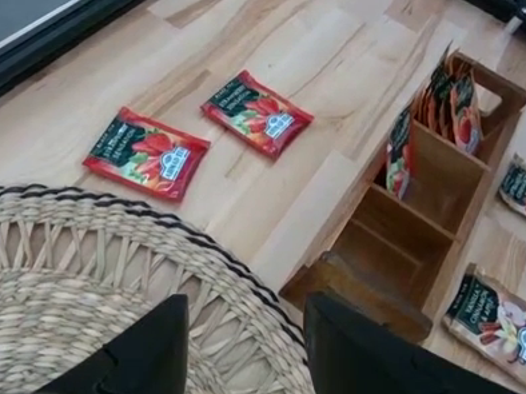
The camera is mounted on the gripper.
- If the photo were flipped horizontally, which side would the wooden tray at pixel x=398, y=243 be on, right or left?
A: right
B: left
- B: left
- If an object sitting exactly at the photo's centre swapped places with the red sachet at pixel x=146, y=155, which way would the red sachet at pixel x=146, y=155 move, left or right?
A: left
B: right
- B: right
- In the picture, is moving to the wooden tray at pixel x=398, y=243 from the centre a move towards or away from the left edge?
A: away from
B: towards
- A: away from
